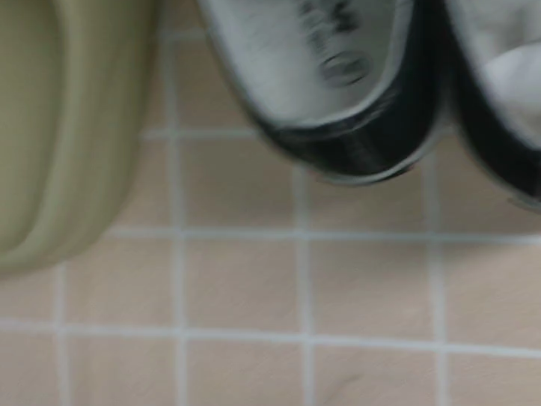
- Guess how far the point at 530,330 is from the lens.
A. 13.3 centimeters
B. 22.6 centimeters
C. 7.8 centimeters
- B. 22.6 centimeters
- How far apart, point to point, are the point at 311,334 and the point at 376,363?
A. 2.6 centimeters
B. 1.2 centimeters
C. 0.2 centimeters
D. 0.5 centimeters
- A. 2.6 centimeters
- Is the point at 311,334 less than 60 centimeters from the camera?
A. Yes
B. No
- A. Yes
